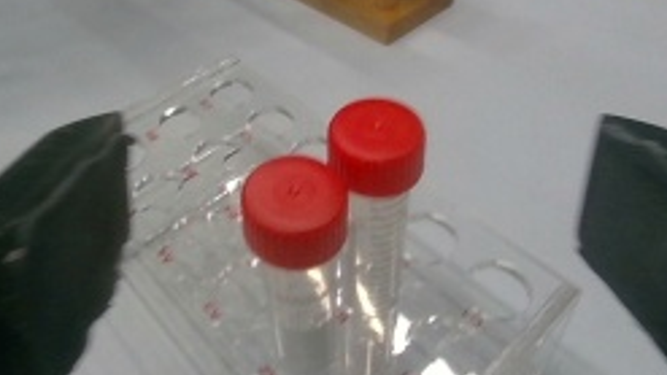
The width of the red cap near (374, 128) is 1.9cm.
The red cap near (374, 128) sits 12.5cm from the camera.
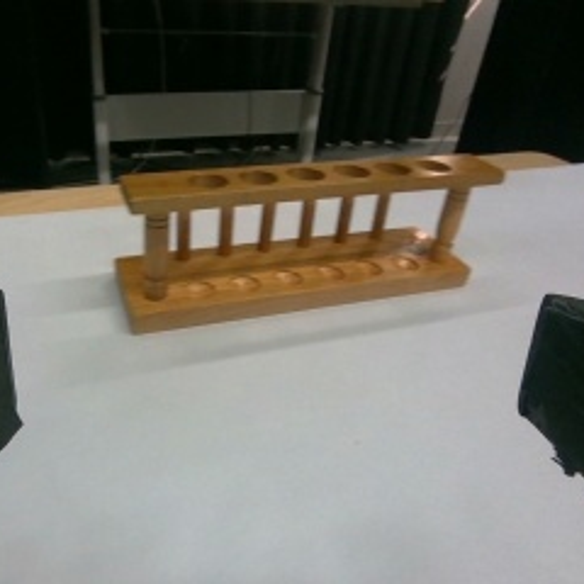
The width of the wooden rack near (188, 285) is 9.1cm.
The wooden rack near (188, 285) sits 33.5cm from the camera.
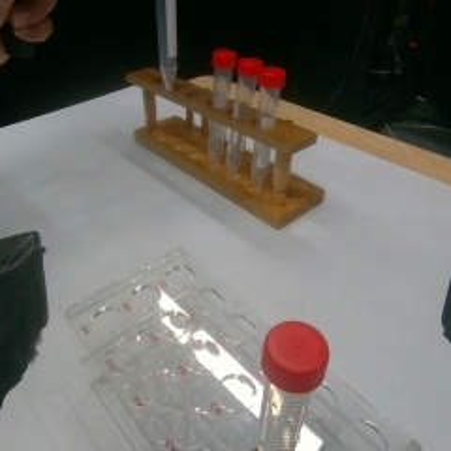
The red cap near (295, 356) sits 12.8cm from the camera.
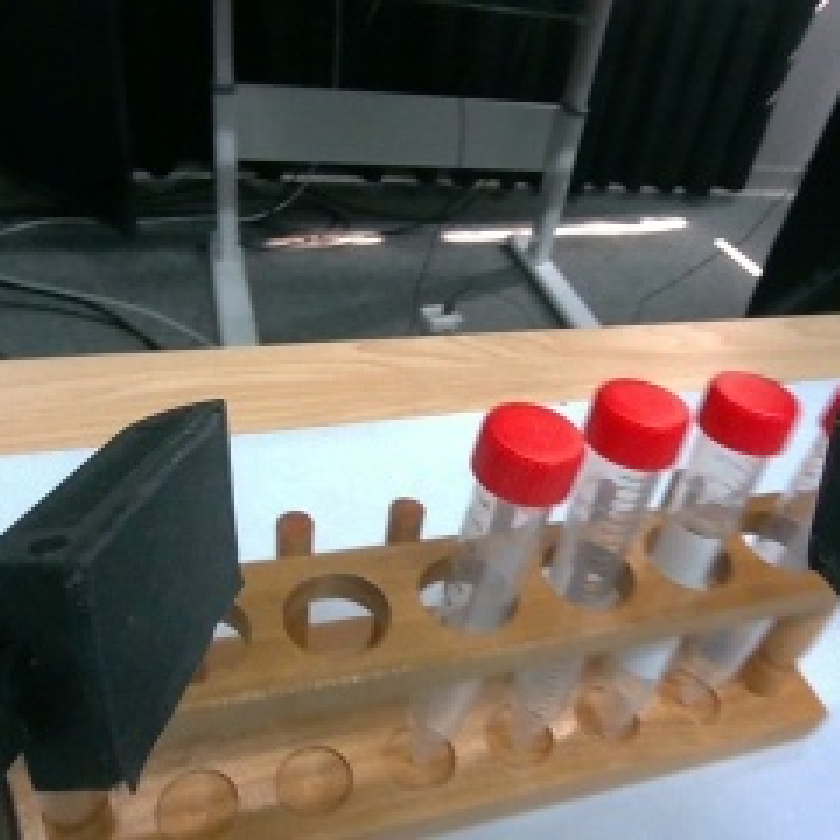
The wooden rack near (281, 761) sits 20.7cm from the camera.
